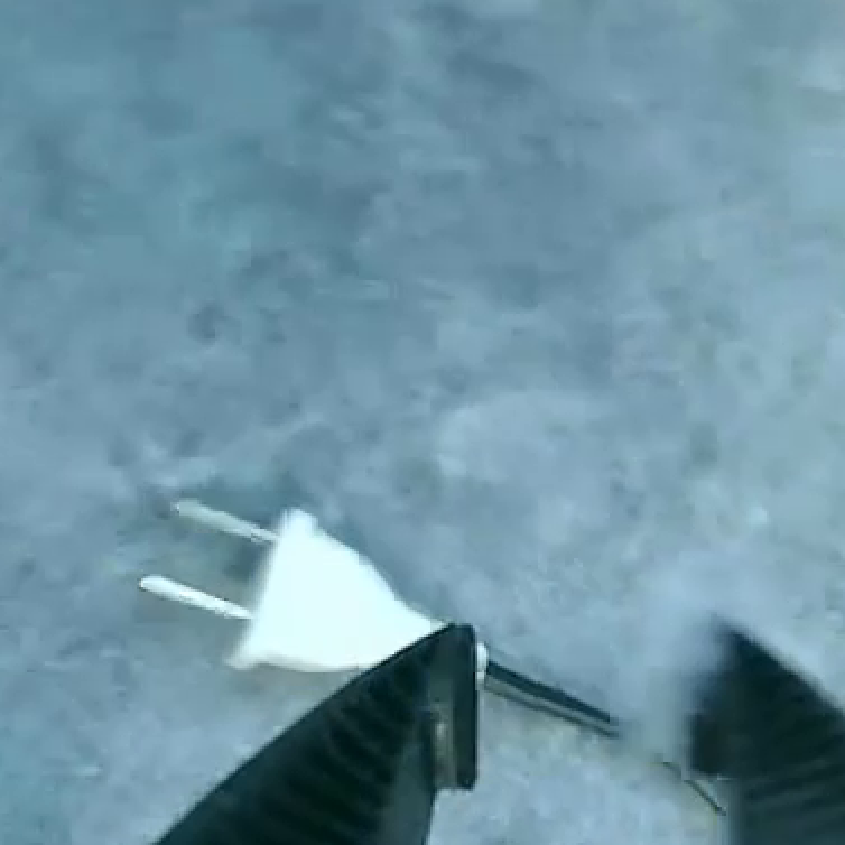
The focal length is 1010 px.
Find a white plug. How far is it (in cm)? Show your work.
Position in the image: (326, 615)
Opposite edges: (231, 653), (330, 538)
Span in pixels = √((330 - 231)² + (653 - 538)²) = 152 px
Physical span ≈ 2.3 cm
Distance from the camera = focal length × physical span / span in pixels = 1010 × 2.3 / 152 = 15.3 cm
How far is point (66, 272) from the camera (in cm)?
13.9
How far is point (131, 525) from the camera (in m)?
0.148
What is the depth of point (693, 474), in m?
0.172
